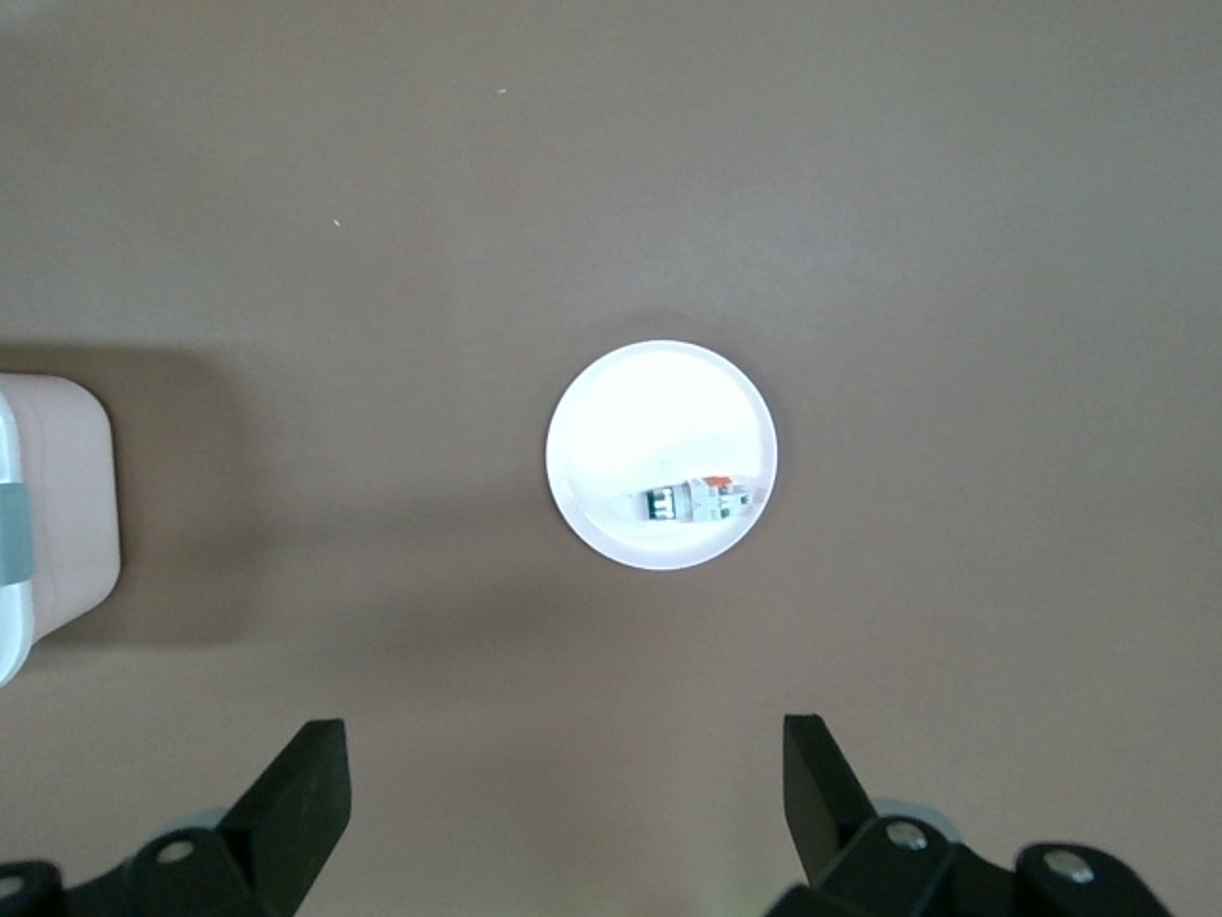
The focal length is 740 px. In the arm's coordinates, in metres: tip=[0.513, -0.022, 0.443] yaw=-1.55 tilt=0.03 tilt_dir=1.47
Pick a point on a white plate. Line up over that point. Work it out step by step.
White plate: at (659, 411)
Spot straight below the gripper: (615, 473)
Error right in the picture: about 0.037 m
Error up in the picture: about 0.049 m
Picture right, in the arm's axes = (cos(yaw), sin(yaw)) = (cos(-1.55), sin(-1.55)) = (0.021, -1.000)
Picture up, in the arm's axes = (-sin(yaw), cos(yaw)) = (1.000, 0.021)
Move = error right * picture right + error up * picture up = 0.037 * (0.021, -1.000) + 0.049 * (1.000, 0.021) = (0.050, -0.036) m
Goal = tip + move = (0.513, -0.022) + (0.050, -0.036) = (0.563, -0.058) m
Distance to move = sqrt(0.050^2 + (-0.036)^2) = 0.062 m
Lined up before the move (within 0.02 m)? 0.062 >= 0.02, so no
